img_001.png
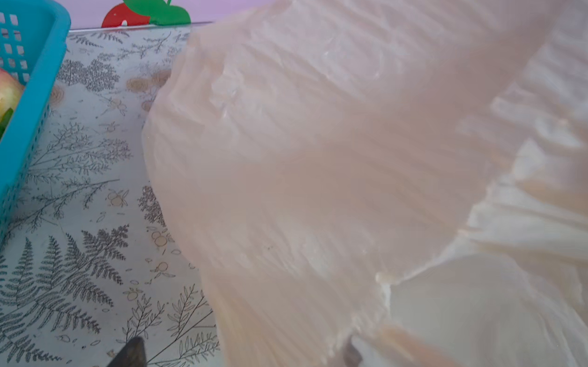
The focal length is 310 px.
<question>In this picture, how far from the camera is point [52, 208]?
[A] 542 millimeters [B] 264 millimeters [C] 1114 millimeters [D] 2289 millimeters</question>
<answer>B</answer>
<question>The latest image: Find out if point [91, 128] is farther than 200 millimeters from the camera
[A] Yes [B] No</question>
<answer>A</answer>
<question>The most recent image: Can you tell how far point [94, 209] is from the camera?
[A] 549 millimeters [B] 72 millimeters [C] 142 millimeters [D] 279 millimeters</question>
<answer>D</answer>
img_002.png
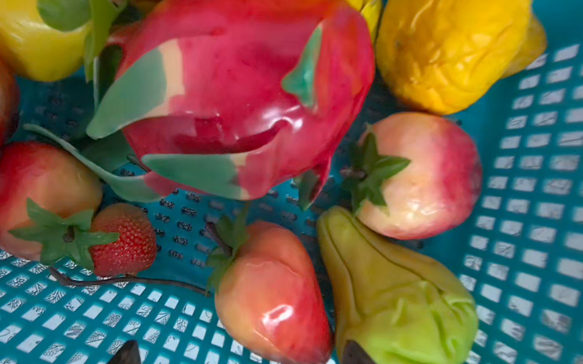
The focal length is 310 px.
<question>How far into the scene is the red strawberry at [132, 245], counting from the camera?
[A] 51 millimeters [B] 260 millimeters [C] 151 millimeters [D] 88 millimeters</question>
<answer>C</answer>
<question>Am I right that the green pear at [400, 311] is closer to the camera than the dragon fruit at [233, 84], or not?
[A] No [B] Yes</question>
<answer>A</answer>
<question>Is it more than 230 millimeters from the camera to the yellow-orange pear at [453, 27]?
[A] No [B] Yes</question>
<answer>A</answer>
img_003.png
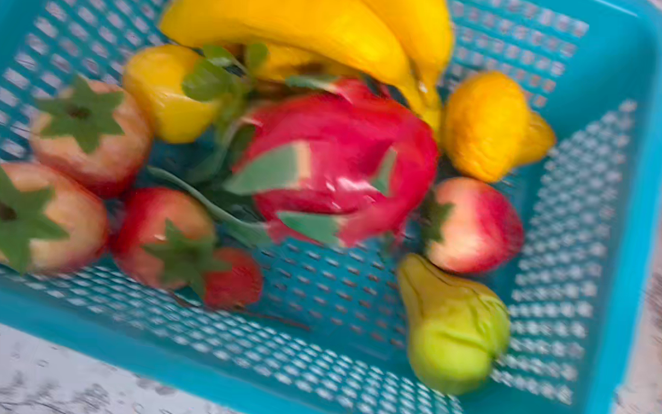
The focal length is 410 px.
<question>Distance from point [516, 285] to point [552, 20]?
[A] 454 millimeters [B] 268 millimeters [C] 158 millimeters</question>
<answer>C</answer>
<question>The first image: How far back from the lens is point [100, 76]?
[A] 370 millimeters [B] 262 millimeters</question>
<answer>A</answer>
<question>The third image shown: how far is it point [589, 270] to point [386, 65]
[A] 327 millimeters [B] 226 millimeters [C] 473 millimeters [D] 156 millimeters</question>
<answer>D</answer>
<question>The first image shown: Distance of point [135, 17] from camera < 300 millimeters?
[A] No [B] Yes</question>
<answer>A</answer>
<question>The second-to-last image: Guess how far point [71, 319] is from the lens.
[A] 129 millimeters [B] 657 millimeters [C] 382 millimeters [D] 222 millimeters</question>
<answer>A</answer>
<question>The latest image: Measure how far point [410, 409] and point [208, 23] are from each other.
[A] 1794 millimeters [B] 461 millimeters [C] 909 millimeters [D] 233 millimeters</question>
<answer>D</answer>
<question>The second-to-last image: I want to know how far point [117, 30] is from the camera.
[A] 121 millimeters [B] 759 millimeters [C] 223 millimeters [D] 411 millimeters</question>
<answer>A</answer>
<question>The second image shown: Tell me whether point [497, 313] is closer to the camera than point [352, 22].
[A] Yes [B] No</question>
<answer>B</answer>
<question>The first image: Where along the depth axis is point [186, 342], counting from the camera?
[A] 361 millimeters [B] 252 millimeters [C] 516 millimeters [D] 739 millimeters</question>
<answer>B</answer>
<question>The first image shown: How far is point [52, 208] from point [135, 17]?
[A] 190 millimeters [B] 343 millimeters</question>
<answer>B</answer>
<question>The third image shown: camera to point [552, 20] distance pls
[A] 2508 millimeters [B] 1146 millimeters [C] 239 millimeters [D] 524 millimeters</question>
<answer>C</answer>
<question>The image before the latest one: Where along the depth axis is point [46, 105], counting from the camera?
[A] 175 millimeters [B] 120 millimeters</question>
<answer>A</answer>
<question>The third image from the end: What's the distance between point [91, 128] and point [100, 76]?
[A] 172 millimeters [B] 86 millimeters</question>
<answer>B</answer>
